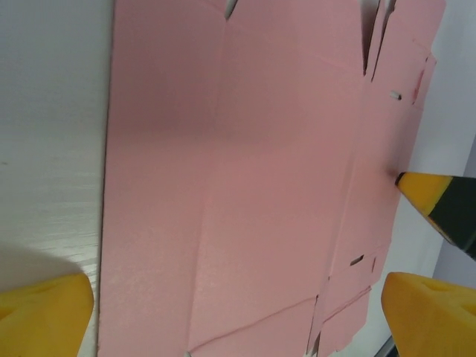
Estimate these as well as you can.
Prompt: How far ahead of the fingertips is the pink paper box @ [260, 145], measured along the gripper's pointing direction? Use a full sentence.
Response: Looking down the gripper's axis, the fingertips are behind the pink paper box @ [260, 145] by 5.9 cm.

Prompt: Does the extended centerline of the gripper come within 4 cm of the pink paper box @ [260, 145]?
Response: yep

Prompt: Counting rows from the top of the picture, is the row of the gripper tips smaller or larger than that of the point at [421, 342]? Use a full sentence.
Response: The row number is smaller for the gripper tips.

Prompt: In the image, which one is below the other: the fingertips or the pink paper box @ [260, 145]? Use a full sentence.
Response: The fingertips appear below the pink paper box @ [260, 145] in the image.

